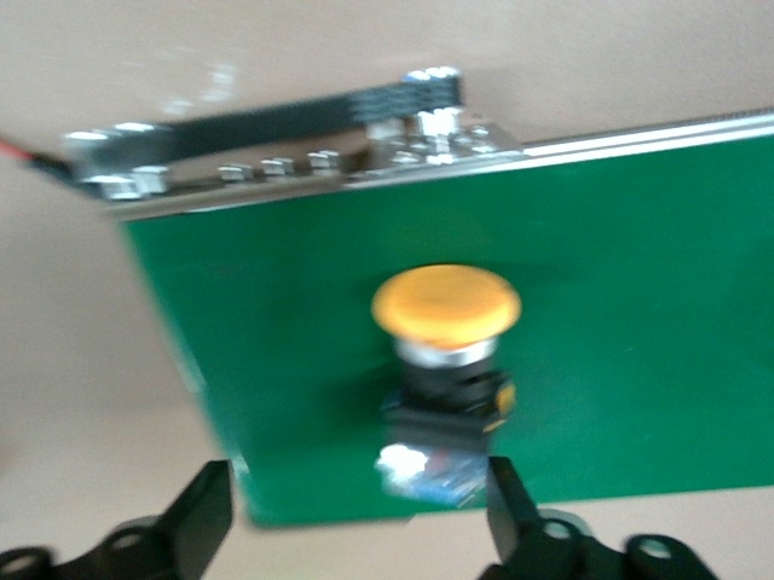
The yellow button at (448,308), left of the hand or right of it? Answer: right
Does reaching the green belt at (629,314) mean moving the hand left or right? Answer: right
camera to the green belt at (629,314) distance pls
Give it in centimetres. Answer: about 16.1 centimetres
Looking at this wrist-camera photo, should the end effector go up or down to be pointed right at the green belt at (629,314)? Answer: up
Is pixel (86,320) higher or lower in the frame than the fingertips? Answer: higher
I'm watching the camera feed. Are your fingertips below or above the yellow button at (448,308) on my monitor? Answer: below
